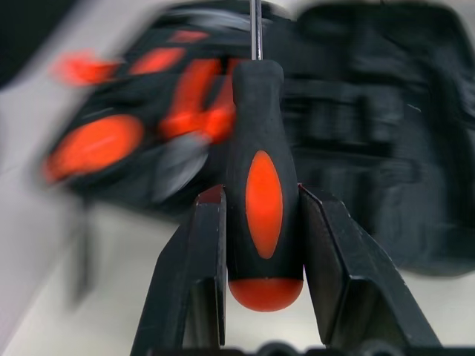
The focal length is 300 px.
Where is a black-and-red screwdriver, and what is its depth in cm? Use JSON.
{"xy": [264, 254], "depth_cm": 7.8}
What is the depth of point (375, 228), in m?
0.147
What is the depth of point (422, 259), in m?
0.139
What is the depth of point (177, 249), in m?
0.064
